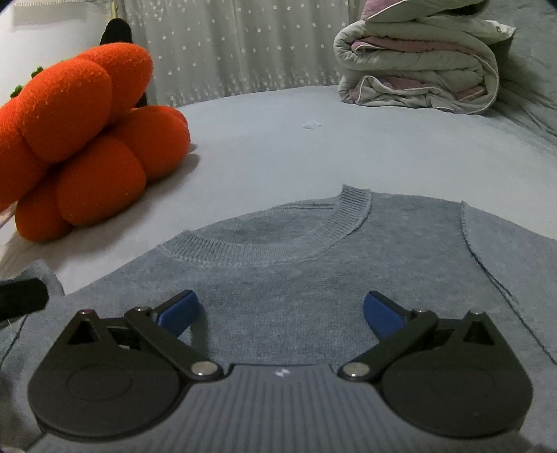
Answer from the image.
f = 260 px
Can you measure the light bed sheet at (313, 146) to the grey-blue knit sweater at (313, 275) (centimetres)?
23.1

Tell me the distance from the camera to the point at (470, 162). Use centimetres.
25.5

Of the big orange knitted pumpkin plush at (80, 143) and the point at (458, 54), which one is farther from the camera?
point at (458, 54)

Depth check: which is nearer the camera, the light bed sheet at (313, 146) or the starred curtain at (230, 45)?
light bed sheet

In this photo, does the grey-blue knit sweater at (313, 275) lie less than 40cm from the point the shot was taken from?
Yes

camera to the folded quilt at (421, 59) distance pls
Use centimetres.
45.8

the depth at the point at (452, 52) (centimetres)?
42.1

